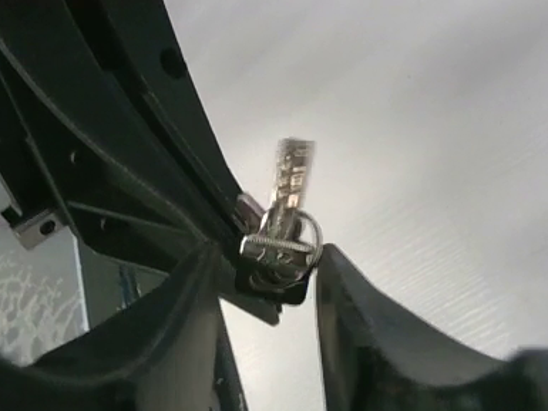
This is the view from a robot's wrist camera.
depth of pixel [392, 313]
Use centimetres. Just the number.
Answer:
9.5
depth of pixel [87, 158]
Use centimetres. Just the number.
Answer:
18.2
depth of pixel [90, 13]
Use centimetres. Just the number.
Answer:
15.8
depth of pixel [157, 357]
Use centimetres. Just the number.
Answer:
7.4
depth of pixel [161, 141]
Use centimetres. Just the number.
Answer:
16.6
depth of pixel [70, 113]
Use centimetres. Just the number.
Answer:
15.0
